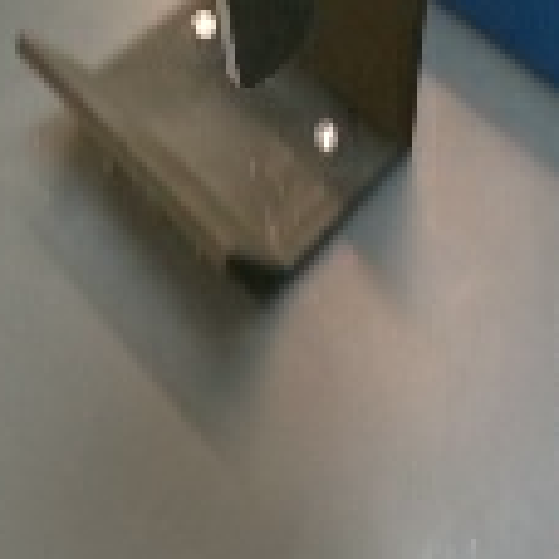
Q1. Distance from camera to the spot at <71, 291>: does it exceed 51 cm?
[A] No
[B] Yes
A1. A

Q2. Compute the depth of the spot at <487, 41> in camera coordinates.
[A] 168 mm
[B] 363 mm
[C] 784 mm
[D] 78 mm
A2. B

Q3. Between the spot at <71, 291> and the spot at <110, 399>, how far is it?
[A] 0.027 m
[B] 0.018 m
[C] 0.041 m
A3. C

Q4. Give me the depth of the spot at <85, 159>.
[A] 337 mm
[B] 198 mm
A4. A

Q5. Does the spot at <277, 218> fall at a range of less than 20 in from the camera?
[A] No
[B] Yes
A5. B

